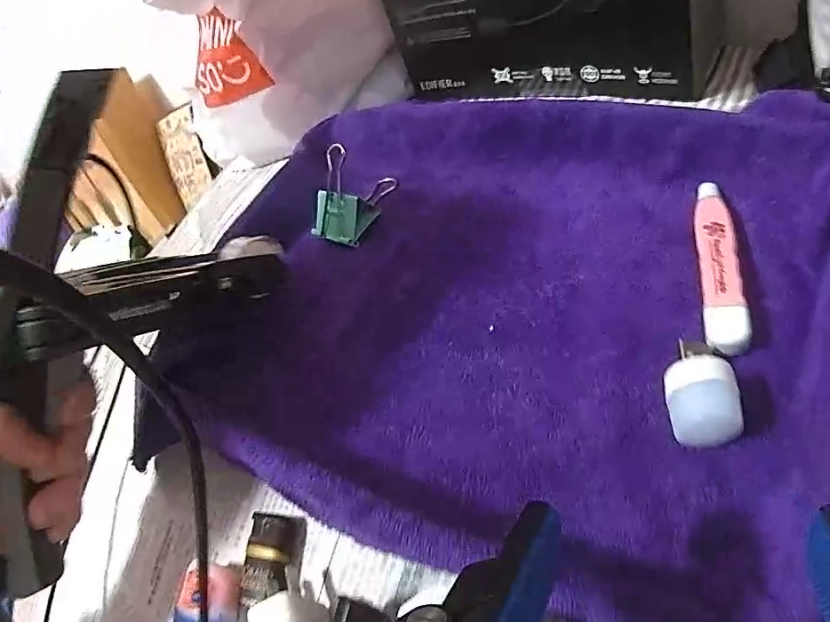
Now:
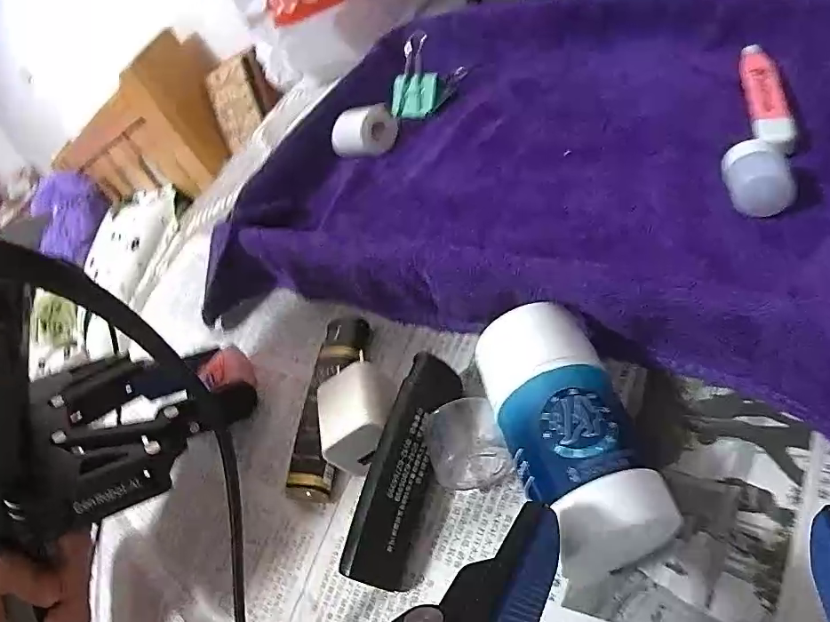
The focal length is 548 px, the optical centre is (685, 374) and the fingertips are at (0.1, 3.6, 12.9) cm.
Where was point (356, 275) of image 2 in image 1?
[272, 481]
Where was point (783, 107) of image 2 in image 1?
[738, 285]
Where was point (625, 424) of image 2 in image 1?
out of view
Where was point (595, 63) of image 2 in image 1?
[532, 193]
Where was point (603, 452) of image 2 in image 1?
out of view
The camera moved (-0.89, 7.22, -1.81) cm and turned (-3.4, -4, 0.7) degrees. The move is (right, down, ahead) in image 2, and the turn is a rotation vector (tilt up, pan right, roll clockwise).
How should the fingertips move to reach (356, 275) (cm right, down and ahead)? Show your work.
Match in image 1: (272, 481)
Lens distortion: too large to triangulate
Estimated depth ~ 18.8 cm
Right of the camera ~ -13.1 cm
Down from the camera ~ -4.0 cm
Offset = (right, down, depth) - fingertips = (-13.1, -4.0, 18.8) - (0.1, 3.6, 12.9) = (-13.2, -7.6, 5.9) cm
Between the fingers? no
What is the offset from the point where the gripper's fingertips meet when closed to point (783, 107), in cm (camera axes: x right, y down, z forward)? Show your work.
Match in image 1: (738, 285)
Lens distortion: too large to triangulate
Estimated depth ~ 21.5 cm
Right of the camera ~ 4.3 cm
Down from the camera ~ -11.6 cm
Offset = (right, down, depth) - fingertips = (4.3, -11.6, 21.5) - (0.1, 3.6, 12.9) = (4.2, -15.2, 8.6) cm
Between the fingers? no
